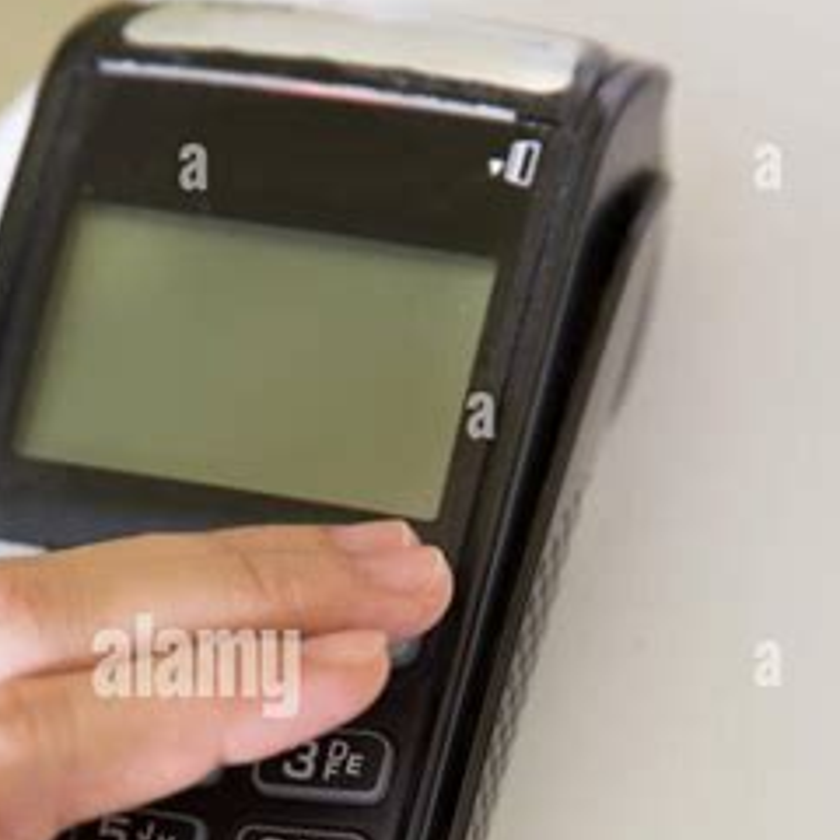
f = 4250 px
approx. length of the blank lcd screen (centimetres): 5.4
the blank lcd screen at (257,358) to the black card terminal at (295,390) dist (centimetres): 0.7
